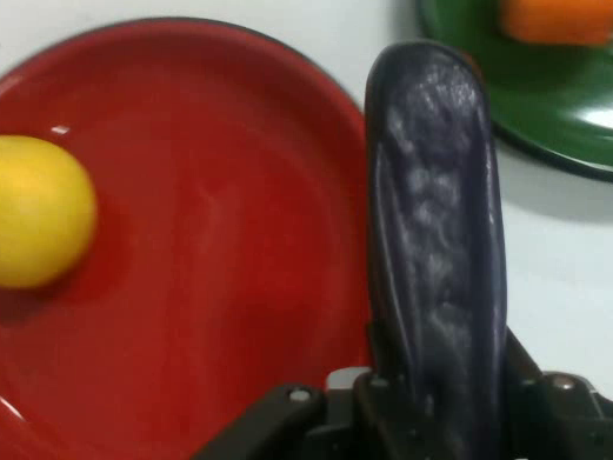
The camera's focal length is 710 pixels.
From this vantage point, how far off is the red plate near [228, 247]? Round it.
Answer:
It's 35cm away.
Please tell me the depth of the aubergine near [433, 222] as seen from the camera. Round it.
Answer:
About 16cm.
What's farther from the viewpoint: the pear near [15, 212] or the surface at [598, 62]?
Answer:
The farther one is the surface at [598, 62].
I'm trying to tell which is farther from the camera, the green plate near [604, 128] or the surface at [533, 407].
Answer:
The farther one is the green plate near [604, 128].
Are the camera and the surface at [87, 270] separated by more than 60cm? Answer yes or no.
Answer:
no
